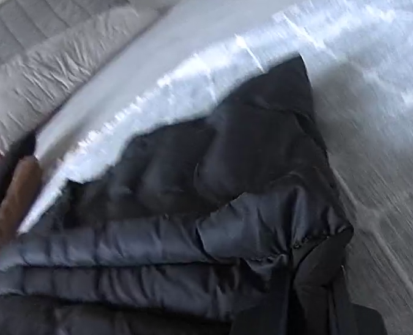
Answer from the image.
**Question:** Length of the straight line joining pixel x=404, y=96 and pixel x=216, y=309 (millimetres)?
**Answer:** In the real scene, pixel x=404, y=96 and pixel x=216, y=309 are separated by 188 mm, point to point.

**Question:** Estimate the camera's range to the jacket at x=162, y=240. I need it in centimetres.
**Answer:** Seen from the camera, the jacket at x=162, y=240 lies at a depth of 19.3 cm.

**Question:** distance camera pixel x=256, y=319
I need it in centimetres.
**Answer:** Along the camera's viewing axis, pixel x=256, y=319 is 9.3 cm out.

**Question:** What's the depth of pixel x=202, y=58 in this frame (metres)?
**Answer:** The estimated depth of pixel x=202, y=58 from the camera is 0.620 m.

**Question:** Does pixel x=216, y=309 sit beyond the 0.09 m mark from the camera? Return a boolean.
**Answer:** True

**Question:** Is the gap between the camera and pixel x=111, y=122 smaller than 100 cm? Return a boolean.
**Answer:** True

